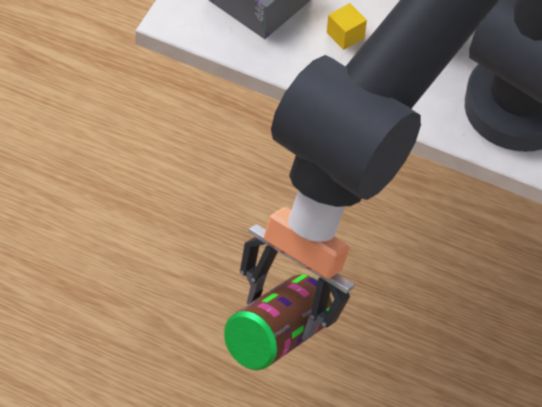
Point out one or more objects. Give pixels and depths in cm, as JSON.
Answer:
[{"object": "block", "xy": [346, 25], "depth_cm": 242.2}]

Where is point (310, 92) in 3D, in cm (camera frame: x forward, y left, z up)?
(194.5, -3.9, 10.9)

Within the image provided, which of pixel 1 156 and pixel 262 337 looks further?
pixel 1 156

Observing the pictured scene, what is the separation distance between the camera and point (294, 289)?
82.92 inches

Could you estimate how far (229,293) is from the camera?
3081 millimetres

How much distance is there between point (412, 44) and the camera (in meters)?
1.958

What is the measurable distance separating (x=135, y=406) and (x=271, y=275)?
317 mm

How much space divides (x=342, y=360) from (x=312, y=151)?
110.8 centimetres

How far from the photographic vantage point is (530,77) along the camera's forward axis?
226.4cm

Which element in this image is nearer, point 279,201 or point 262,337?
point 262,337

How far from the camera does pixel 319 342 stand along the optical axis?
3036 millimetres

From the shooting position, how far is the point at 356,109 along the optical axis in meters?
1.929

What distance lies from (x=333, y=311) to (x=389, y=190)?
1.175m

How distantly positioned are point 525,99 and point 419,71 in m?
0.392

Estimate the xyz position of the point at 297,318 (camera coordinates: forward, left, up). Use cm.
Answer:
(207.9, -2.8, -12.1)

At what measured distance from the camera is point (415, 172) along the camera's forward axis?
3.234m

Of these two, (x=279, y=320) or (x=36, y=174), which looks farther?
(x=36, y=174)

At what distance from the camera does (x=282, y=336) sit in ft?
6.739
